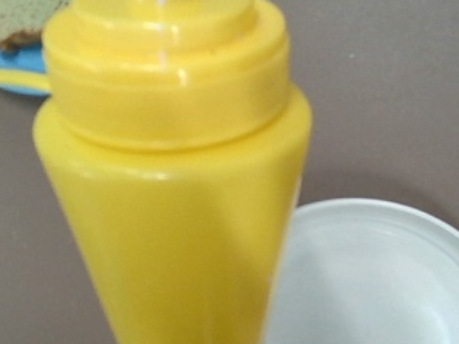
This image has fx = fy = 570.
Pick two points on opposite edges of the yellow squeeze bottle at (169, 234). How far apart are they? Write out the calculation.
Actual size ~ 3.4 cm
Endpoints: (85, 259), (294, 199)
Size in pixels = sqrt((294 - 85)**2 + (259 - 199)**2) = 217 px
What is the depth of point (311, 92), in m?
0.34
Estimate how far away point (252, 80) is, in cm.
7.8
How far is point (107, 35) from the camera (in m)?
0.07
